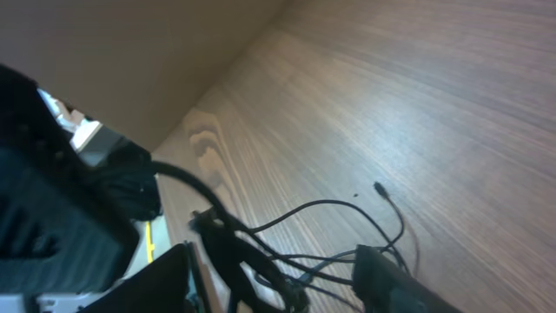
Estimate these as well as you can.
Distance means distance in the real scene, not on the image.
The spot at pixel 355,68 and the spot at pixel 511,203 are 0.316 metres apart.
The Euclidean distance from the spot at pixel 216,162 to the spot at pixel 104,135 measures 1.873 metres.
Comparing the spot at pixel 355,68 and the spot at pixel 216,162, the smaller distance from the camera belongs to the spot at pixel 355,68.
Seen from the camera, the spot at pixel 365,36 lies at a depth of 0.529 metres.
